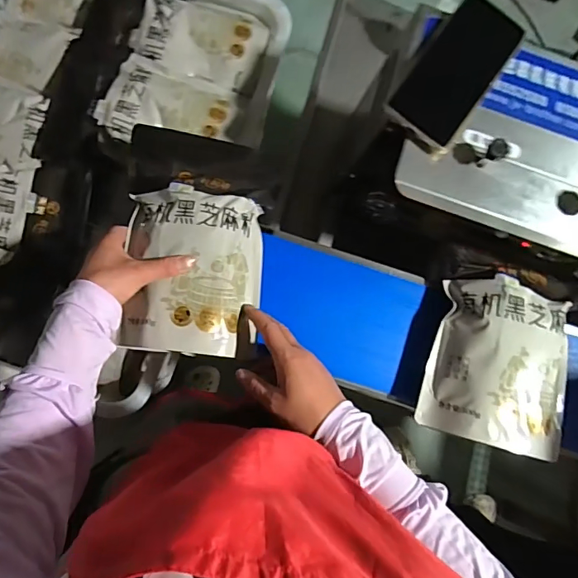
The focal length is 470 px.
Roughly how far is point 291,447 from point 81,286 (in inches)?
9.05

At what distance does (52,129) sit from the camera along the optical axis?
0.602m

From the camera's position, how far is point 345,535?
0.815 ft

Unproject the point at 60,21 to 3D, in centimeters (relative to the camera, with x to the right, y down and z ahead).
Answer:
(-32.3, -37.8, 65.5)

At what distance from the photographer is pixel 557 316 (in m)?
0.516

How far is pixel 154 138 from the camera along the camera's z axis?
0.523 m

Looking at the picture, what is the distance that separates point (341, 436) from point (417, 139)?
11.32 inches

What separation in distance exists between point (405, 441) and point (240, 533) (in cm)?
126.5

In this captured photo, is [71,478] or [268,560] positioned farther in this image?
[71,478]

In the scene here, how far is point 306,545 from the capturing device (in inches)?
8.68

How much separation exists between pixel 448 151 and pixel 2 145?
551 mm

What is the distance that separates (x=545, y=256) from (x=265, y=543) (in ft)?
1.577

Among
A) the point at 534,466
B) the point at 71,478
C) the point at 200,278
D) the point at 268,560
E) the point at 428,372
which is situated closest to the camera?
the point at 268,560

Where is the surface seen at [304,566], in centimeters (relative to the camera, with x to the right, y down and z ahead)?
(0.7, 12.5, 20.8)

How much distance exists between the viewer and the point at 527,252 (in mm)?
559

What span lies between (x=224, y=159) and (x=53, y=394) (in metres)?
0.318

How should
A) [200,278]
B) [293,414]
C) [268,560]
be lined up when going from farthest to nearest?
1. [200,278]
2. [293,414]
3. [268,560]

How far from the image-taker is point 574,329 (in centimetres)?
62.9

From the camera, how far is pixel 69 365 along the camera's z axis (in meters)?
0.377

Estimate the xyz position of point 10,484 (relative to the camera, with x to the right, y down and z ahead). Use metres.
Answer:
(-0.199, 0.139, 0.316)

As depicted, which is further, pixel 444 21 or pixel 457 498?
pixel 457 498

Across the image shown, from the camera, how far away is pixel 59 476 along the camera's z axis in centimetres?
34.3

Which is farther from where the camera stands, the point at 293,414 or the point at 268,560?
the point at 293,414
